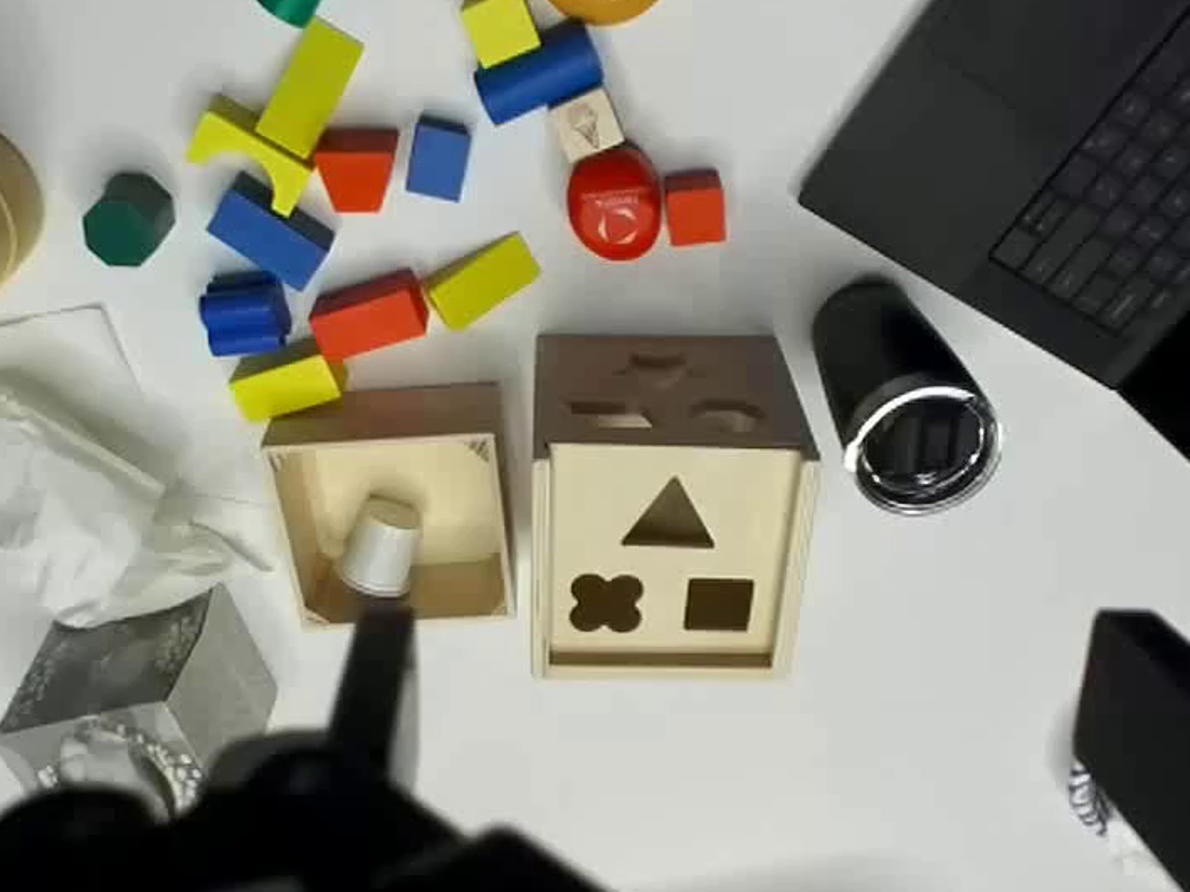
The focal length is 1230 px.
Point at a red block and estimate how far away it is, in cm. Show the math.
Pixel: (365, 316)
Edges: (313, 333), (424, 298)
Span in the image = √((424 - 313)² + (333 - 298)²) = 116 px
Real span ≈ 6.4 cm
Distance from the camera = focal length · real span / span in the image = 1230 · 6.4 / 116 = 67.9 cm
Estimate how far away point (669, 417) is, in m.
0.631
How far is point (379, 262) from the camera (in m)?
0.686
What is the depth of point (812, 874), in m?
0.959
